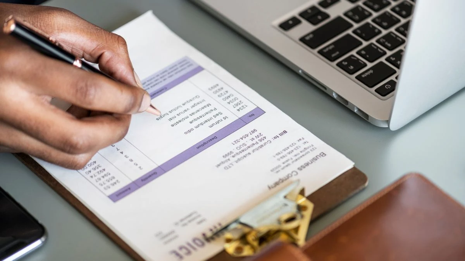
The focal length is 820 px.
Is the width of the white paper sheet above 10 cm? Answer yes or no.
yes
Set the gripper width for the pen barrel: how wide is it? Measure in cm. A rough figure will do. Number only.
1
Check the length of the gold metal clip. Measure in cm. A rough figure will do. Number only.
7
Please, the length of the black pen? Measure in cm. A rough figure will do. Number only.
14
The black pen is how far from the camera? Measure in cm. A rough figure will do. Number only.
66
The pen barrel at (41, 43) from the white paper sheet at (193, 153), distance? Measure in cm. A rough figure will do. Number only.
16
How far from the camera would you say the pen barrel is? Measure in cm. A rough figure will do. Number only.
65
